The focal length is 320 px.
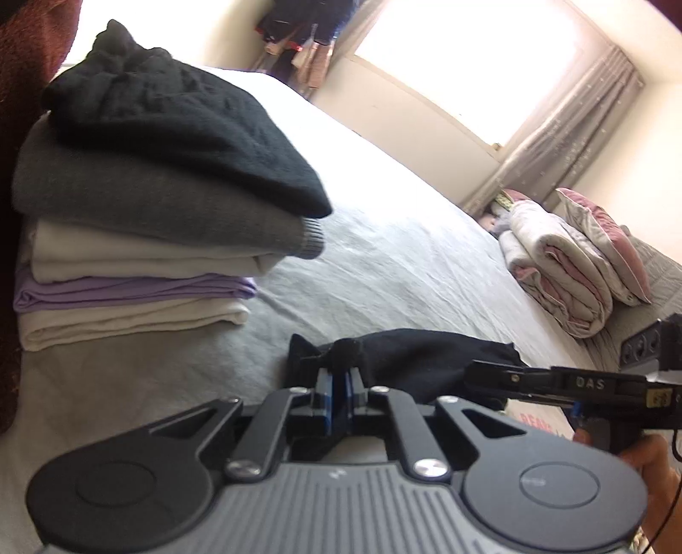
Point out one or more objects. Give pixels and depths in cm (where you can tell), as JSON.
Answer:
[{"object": "bed", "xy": [397, 252], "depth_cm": 52.1}, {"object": "window", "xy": [469, 64]}, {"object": "black garment", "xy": [409, 354], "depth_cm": 30.4}]

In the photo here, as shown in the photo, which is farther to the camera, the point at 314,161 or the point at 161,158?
the point at 314,161

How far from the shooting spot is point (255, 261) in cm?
22.2

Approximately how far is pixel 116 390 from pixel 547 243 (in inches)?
47.90

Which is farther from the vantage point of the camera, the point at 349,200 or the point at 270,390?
the point at 349,200

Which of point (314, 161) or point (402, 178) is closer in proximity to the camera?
point (314, 161)

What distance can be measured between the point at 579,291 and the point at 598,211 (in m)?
0.417

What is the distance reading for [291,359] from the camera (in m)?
0.225

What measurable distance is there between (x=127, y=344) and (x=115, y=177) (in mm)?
103

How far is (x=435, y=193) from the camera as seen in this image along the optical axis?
134.2 cm

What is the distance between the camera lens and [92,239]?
0.414 feet

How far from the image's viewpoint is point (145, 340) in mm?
174

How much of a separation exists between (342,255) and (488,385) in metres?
0.252

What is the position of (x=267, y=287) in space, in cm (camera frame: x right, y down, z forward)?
(-6.0, -1.1, 27.8)

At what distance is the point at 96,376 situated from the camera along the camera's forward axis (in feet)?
0.455

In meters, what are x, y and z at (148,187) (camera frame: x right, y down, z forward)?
(-0.087, -0.052, 0.122)

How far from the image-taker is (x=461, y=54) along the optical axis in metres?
1.862

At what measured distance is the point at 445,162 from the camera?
226.1 centimetres
